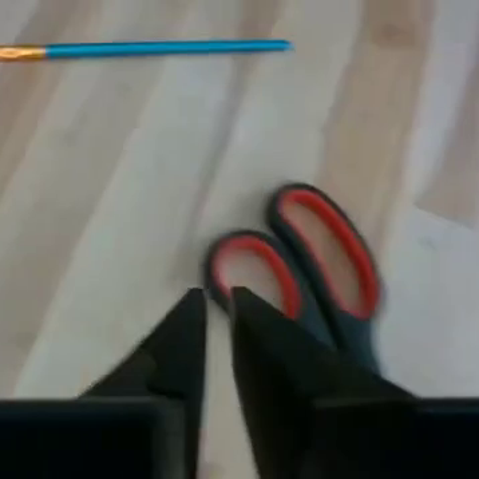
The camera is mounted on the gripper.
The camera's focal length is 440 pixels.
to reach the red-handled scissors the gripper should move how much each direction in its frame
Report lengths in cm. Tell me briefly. 5.6 cm to the right, 4.6 cm down and 7.1 cm forward, gripper frame.
